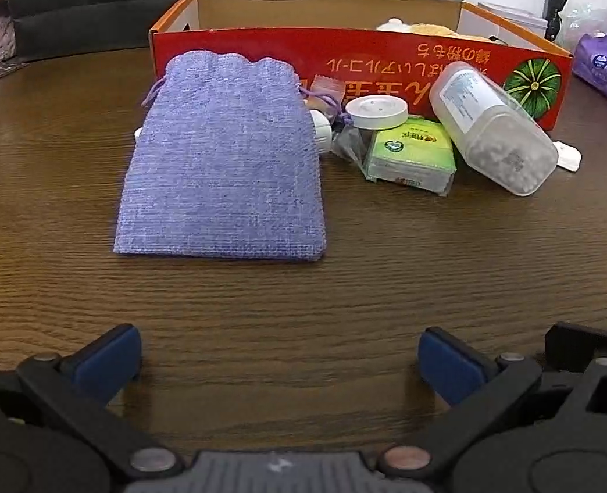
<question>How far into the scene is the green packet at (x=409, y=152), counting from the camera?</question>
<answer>Around 238 mm</answer>
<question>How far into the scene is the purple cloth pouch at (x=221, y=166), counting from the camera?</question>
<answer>Around 204 mm</answer>
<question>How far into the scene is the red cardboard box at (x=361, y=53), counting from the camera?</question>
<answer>Around 272 mm</answer>
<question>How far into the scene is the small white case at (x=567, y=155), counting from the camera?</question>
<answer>Around 280 mm</answer>
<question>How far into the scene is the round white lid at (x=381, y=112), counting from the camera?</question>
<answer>Around 259 mm</answer>
